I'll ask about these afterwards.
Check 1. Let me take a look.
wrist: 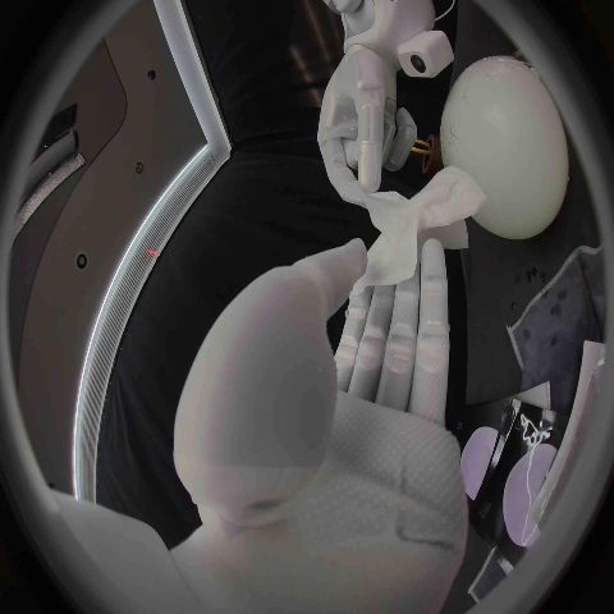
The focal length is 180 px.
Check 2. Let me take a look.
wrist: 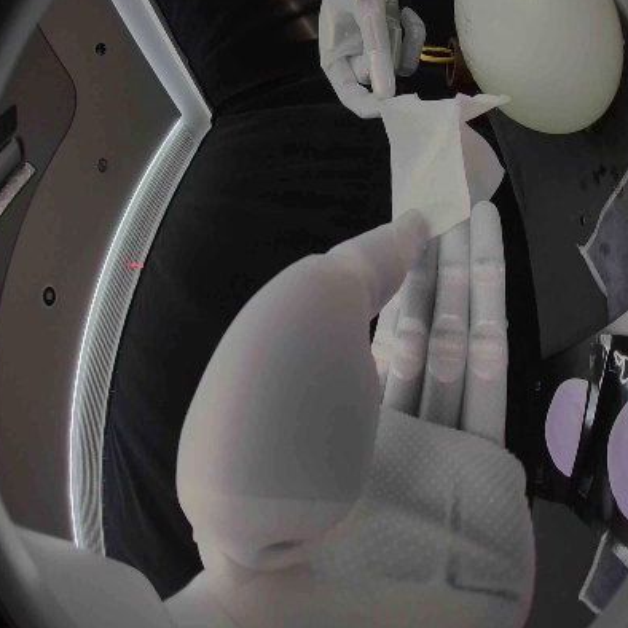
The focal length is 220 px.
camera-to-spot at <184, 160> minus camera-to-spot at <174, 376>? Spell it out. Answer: Three hundred forty-one millimetres.
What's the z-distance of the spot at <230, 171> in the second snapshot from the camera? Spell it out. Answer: Nine hundred forty-three millimetres.
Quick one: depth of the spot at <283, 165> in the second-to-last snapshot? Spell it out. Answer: Nine hundred seventy-six millimetres.
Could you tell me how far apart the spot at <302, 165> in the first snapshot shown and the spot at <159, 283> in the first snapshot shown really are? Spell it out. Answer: One thousand fifty-six millimetres.
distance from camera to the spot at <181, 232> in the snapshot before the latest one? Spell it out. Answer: Nine hundred forty millimetres.
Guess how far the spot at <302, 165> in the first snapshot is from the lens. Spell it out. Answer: Nine hundred forty-four millimetres.
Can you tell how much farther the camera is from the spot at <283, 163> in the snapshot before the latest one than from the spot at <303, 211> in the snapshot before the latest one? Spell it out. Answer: One hundred seventy-nine millimetres.
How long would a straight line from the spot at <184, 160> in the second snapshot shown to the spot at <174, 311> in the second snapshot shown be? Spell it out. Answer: Eight hundred fifteen millimetres.
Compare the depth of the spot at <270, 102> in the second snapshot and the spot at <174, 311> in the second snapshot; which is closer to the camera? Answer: The spot at <174, 311> in the second snapshot.
